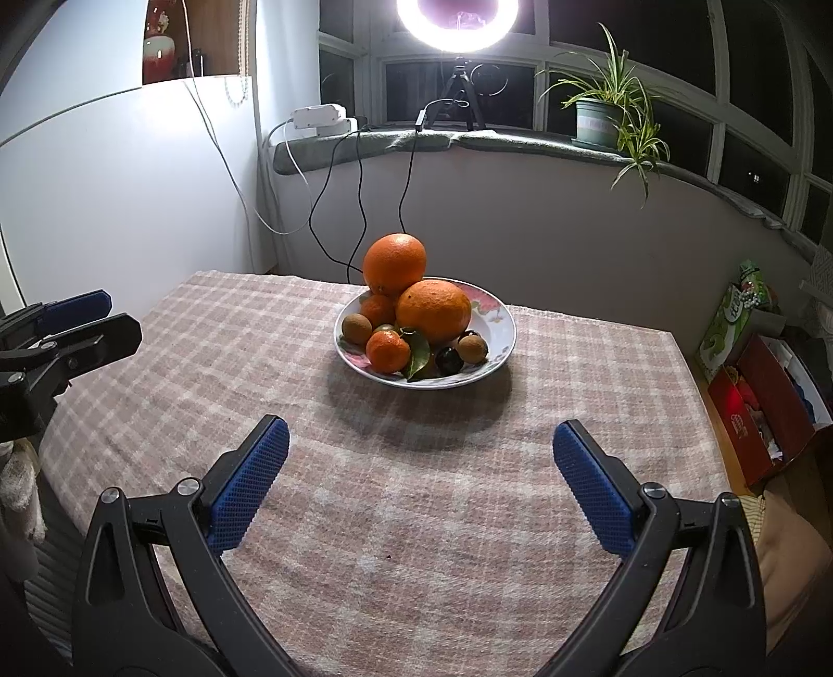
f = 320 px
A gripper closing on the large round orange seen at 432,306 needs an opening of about 68mm.
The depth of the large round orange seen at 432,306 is 285mm.
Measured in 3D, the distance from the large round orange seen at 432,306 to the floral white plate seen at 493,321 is 80mm.
